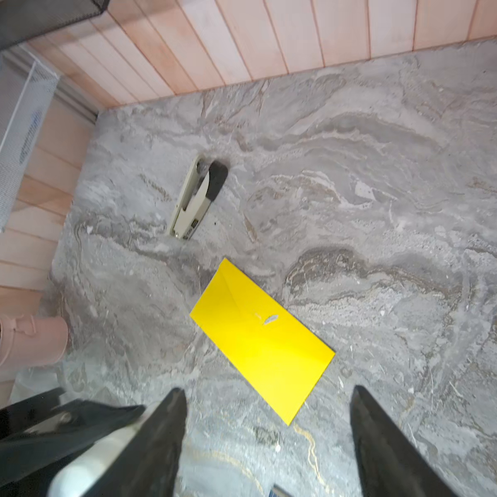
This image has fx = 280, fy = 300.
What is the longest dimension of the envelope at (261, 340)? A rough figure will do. Looks like 22 cm.
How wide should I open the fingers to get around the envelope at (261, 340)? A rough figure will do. Just about 11 cm.
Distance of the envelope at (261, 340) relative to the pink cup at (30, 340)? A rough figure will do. Approximately 44 cm.
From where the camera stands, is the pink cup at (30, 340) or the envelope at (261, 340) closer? Looks like the envelope.
